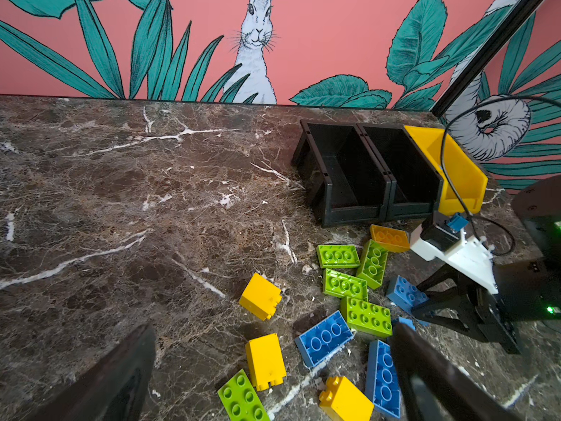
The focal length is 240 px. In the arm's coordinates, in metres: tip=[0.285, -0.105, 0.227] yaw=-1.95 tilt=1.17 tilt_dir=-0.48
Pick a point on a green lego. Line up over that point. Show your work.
Green lego: at (366, 317)
Spot straight below the gripper: (219, 385)
Error right in the picture: about 0.181 m
Error up in the picture: about 0.068 m
Picture right, in the arm's axes = (cos(yaw), sin(yaw)) = (cos(-1.95), sin(-1.95)) = (-0.370, -0.929)
Picture up, in the arm's axes = (-sin(yaw), cos(yaw)) = (0.929, -0.370)
Move = error right * picture right + error up * picture up = 0.181 * (-0.370, -0.929) + 0.068 * (0.929, -0.370) = (-0.004, -0.193) m
New position = tip + move = (0.285, -0.105) + (-0.004, -0.193) = (0.281, -0.298) m
Distance to move = sqrt((-0.004)^2 + (-0.193)^2) = 0.193 m
Lined up before the move (within 0.02 m)? 0.193 >= 0.02, so no
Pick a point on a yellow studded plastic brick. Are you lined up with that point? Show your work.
Yellow studded plastic brick: at (261, 298)
Spot straight below the gripper: (219, 385)
Error right in the picture: about 0.037 m
Error up in the picture: about 0.077 m
Picture right, in the arm's axes = (cos(yaw), sin(yaw)) = (cos(-1.95), sin(-1.95)) = (-0.370, -0.929)
Picture up, in the arm's axes = (-sin(yaw), cos(yaw)) = (0.929, -0.370)
Move = error right * picture right + error up * picture up = 0.037 * (-0.370, -0.929) + 0.077 * (0.929, -0.370) = (0.058, -0.063) m
New position = tip + move = (0.285, -0.105) + (0.058, -0.063) = (0.343, -0.168) m
Distance to move = sqrt(0.058^2 + (-0.063)^2) = 0.086 m
Lined up (within 0.02 m)? 0.086 >= 0.02, so no
